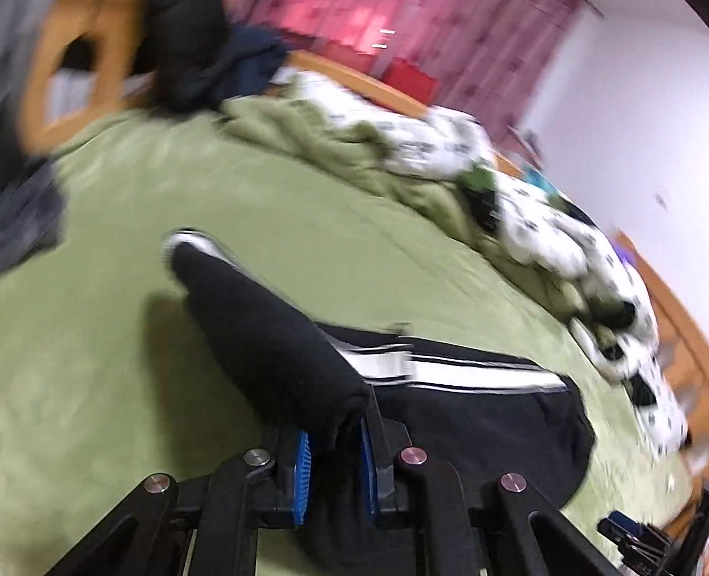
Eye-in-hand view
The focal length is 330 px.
how far behind the point at <161, 348>, depth-wise, is the point at <293, 114>? Answer in a sentence.

The point at <293, 114> is farther from the camera than the point at <161, 348> by 18.3 inches.

The point at <435, 226> — depth? Answer in a sentence.

The point at <435, 226> is at a depth of 33.0 inches.

Any idea how far the point at <130, 178> is from the point at <454, 417>? Answer in a sentence.

Taking depth into account, the point at <130, 178> and the point at <454, 417> are 22.6 inches apart.

Say the depth of the point at <214, 43>. Answer in a sentence.

Seen from the camera, the point at <214, 43> lies at a depth of 22.5 inches.

For this image, determine the depth of the point at <349, 215>. Answer in a sentence.

The estimated depth of the point at <349, 215> from the camera is 25.6 inches.

What's the distance to the point at <454, 417> from the camera position? Answer in a sentence.

The camera sees the point at <454, 417> at a depth of 13.4 inches.

Depth reading at the point at <130, 178>? Answer in a sentence.

The scene depth at the point at <130, 178> is 16.3 inches.

I need the actual distance from the point at <161, 348> to the point at <214, 43>, not the on-screen one. Answer in a sentence.

The distance of the point at <161, 348> from the point at <214, 43> is about 29.1 inches.

